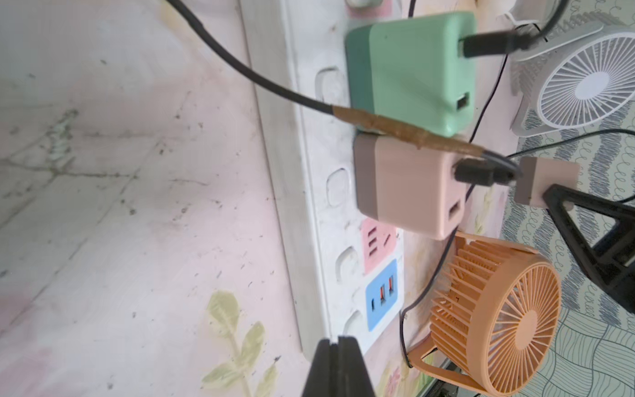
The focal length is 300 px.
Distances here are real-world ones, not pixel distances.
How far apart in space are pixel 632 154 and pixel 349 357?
630 millimetres

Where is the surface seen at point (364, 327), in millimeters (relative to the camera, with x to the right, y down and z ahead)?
(30, 73, 188)

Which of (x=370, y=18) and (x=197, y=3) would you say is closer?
(x=197, y=3)

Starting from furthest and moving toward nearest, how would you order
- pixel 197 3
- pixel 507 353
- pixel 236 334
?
pixel 507 353, pixel 236 334, pixel 197 3

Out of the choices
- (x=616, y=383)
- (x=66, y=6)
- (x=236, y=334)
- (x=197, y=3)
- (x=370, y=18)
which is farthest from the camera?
(x=616, y=383)

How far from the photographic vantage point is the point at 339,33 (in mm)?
121

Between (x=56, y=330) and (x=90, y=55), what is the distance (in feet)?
0.269

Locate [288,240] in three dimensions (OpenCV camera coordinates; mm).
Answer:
(-14, 19, 156)

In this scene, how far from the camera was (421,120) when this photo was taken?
11.1cm

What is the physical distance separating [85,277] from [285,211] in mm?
76

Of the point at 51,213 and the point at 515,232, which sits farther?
the point at 515,232

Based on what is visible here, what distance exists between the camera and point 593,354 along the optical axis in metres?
0.516

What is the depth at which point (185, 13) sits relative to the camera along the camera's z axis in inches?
4.15

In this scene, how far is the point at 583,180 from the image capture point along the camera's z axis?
50.1 centimetres

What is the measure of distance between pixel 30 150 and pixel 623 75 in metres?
0.536

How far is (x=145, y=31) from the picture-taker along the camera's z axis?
101mm

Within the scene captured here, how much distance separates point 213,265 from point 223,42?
0.285 ft

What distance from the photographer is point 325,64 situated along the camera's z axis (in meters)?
0.120

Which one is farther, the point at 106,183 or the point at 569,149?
the point at 569,149

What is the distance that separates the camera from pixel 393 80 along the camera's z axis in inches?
4.45

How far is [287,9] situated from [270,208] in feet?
0.273

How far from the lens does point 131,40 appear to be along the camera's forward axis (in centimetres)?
9.9

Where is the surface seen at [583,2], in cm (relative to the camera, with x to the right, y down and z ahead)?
(45.8, -31.5, 47.9)
